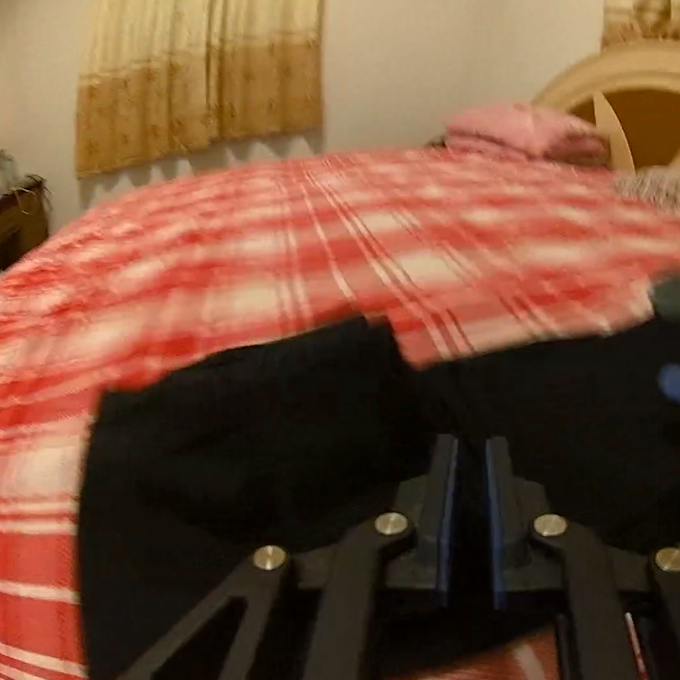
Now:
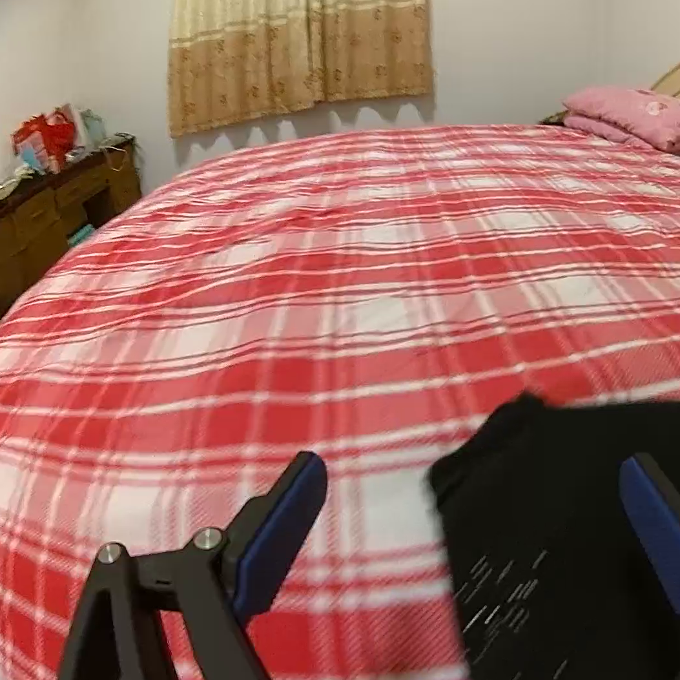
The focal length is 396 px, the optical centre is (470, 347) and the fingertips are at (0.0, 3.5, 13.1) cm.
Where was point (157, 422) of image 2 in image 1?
[67, 400]
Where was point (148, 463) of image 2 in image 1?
[58, 430]
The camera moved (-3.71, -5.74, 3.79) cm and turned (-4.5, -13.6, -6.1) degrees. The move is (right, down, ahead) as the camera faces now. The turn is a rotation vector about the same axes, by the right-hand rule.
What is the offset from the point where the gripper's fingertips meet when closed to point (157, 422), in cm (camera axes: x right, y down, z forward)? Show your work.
Same point in image 1: (67, 400)
Lens distortion: too large to triangulate
Depth ≈ 20.1 cm
Right of the camera ≈ -21.1 cm
Down from the camera ≈ 5.0 cm
From the fingertips = (right, down, depth) - fingertips = (-21.1, 5.0, 20.1) - (0.0, 3.5, 13.1) = (-21.1, 1.5, 7.0) cm
Would the fingertips close on that exact spot? no
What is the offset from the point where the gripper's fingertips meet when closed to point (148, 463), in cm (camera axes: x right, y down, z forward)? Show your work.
Same point in image 1: (58, 430)
Lens distortion: too large to triangulate
Depth ≈ 17.6 cm
Right of the camera ≈ -19.8 cm
Down from the camera ≈ 7.2 cm
From the fingertips = (right, down, depth) - fingertips = (-19.8, 7.2, 17.6) - (0.0, 3.5, 13.1) = (-19.8, 3.7, 4.5) cm
Would the fingertips close on that exact spot? no
